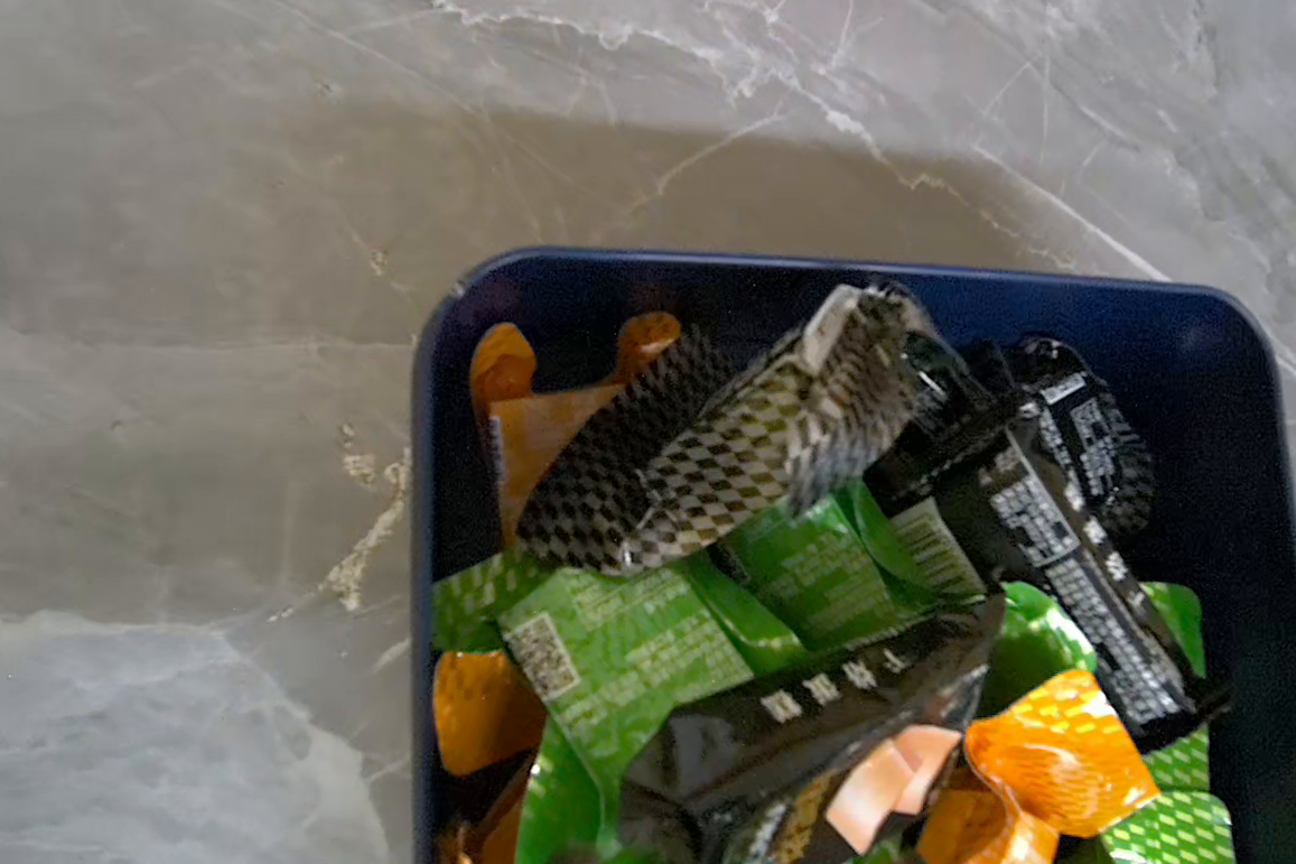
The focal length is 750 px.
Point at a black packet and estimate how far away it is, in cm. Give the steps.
Position in the image: (737, 777)
Opposite edges: (644, 861), (994, 639)
Apparent span = sqrt((994 - 644)^2 + (861 - 639)^2) = 414 px
True span ≈ 7.0 cm
Depth = focal length * true span / apparent span = 750 * 7.0 / 414 = 12.7 cm
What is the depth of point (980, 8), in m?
0.23
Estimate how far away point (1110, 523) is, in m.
0.19
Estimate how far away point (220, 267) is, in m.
0.16
